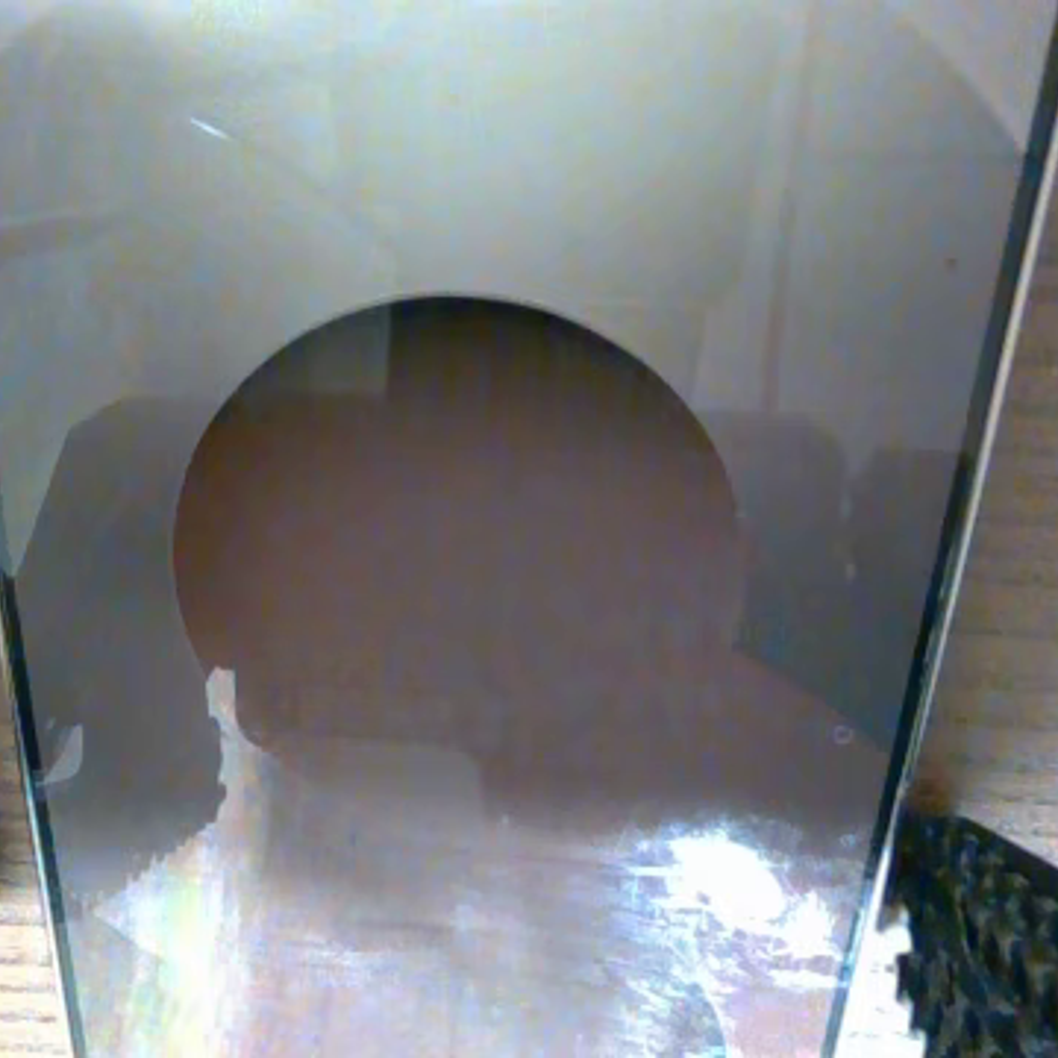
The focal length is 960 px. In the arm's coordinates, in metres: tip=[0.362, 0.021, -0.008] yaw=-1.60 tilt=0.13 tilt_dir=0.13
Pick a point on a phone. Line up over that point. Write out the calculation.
Phone: pixel (486, 304)
Where the gripper would land: (447, 867)
Offset right in the picture ≈ 0.003 m
Offset up in the picture ≈ 0.056 m
Picture right, in the arm's axes = (cos(yaw), sin(yaw)) = (cos(-1.60), sin(-1.60)) = (-0.029, -1.000)
Picture up, in the arm's axes = (-sin(yaw), cos(yaw)) = (1.000, -0.029)
Move = offset right × picture right + offset up × picture up = 0.003 × (-0.029, -1.000) + 0.056 × (1.000, -0.029) = (0.056, -0.005) m
Goal = tip + move = (0.362, 0.021) + (0.056, -0.005) = (0.418, 0.016) m
Length of the move = √(0.056² + (-0.005)²) = 0.056 m
Lined up already (within 0.02 m)? 0.056 ≥ 0.02, so no
